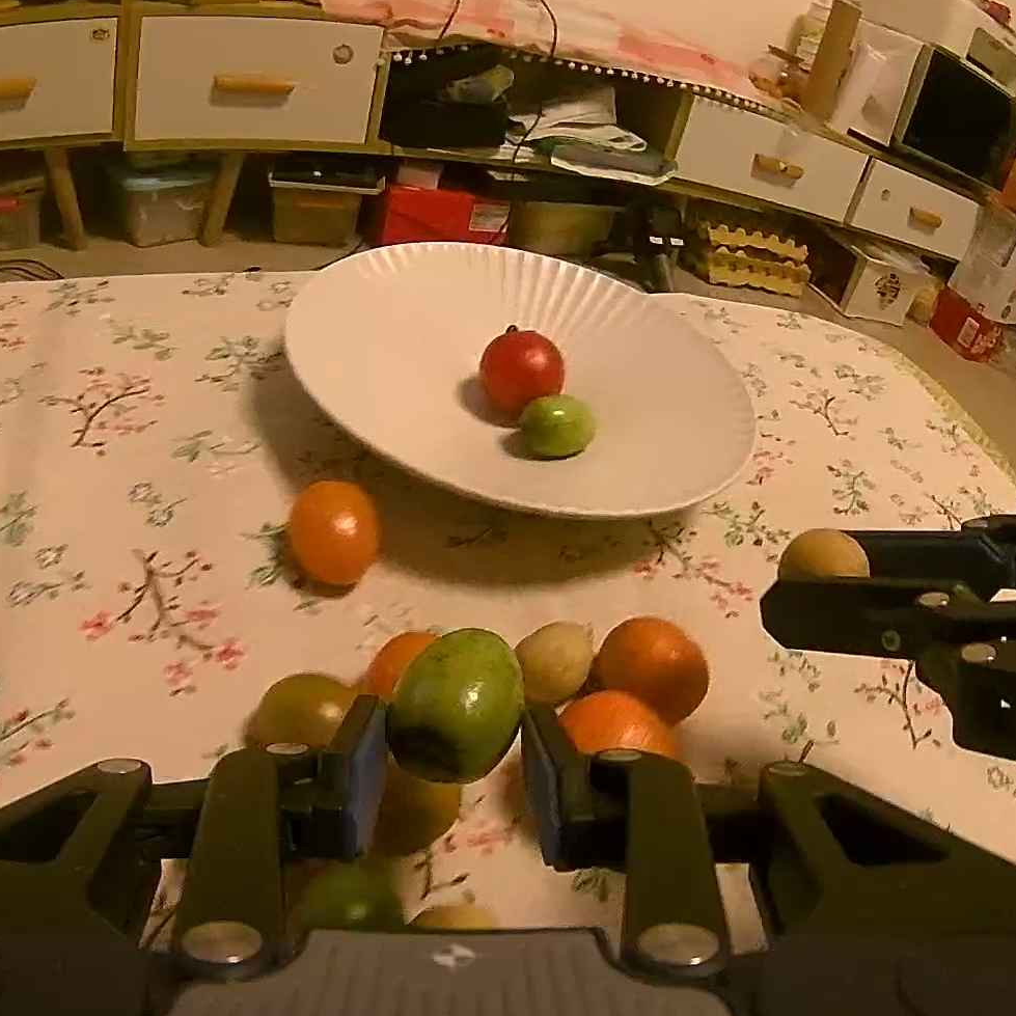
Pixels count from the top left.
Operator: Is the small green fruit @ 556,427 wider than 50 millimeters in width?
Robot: no
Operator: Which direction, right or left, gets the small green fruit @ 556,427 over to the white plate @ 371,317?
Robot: left
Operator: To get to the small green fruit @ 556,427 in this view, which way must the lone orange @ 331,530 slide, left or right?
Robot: right
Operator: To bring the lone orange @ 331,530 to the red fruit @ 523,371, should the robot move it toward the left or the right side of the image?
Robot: right
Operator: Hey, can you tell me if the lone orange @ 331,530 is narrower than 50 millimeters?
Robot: yes
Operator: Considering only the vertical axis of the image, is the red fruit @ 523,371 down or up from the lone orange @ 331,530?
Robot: up
